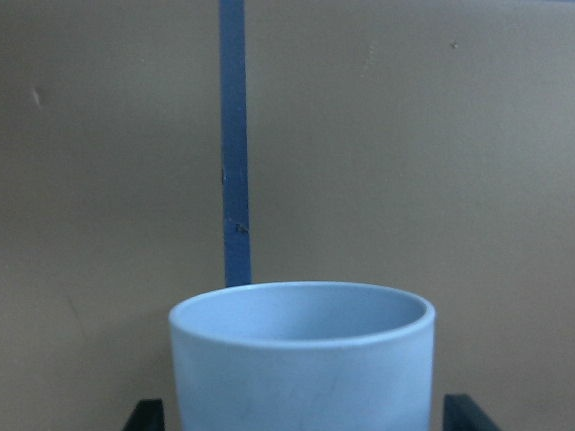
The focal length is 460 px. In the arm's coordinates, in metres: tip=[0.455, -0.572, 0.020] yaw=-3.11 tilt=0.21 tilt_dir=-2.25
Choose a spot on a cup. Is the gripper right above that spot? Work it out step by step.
Cup: at (302, 377)
Spot straight below the gripper: (300, 408)
Gap right in the picture: about -0.010 m
Gap up in the picture: about 0.023 m
Picture right, in the arm's axes = (cos(yaw), sin(yaw)) = (cos(-3.11), sin(-3.11)) = (-1.000, -0.032)
Picture up, in the arm's axes = (-sin(yaw), cos(yaw)) = (0.032, -1.000)
Move = gap right * picture right + gap up * picture up = -0.010 * (-1.000, -0.032) + 0.023 * (0.032, -1.000) = (0.011, -0.023) m
Target = tip + move = (0.455, -0.572) + (0.011, -0.023) = (0.466, -0.595) m
Distance to move = sqrt(0.011^2 + (-0.023)^2) = 0.025 m
Lined up (within 0.02 m)? 0.025 >= 0.02, so no
